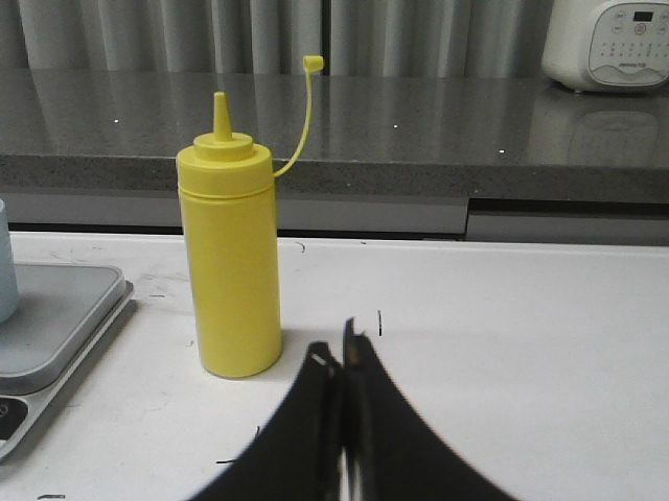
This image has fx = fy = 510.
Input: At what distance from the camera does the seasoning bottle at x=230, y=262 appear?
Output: ~33.5 centimeters
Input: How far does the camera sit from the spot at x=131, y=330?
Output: ~43.5 centimeters
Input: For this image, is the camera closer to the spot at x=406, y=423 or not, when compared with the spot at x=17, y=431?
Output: yes
